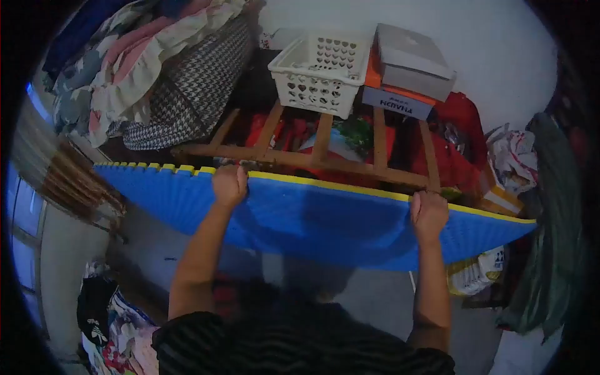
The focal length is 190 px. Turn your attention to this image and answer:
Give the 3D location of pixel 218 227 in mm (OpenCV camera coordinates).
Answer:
(-172, 60, 367)

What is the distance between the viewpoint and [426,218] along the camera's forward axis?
0.311 metres

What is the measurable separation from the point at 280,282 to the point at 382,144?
1076 millimetres

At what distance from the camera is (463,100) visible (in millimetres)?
551

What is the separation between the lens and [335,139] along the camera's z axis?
55.9 cm

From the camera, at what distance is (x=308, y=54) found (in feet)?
2.127

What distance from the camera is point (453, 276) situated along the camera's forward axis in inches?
40.06

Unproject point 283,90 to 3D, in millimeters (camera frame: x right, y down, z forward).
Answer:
(-60, -331, 526)

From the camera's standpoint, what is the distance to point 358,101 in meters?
0.581

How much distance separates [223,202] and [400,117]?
0.959 m

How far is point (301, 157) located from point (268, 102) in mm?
389

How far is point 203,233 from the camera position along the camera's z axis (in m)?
0.334

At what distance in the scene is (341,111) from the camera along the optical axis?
0.524 metres

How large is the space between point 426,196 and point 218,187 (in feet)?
1.409

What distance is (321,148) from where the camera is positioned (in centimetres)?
50.3

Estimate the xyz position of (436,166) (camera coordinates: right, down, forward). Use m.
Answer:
(0.387, -0.092, 0.457)
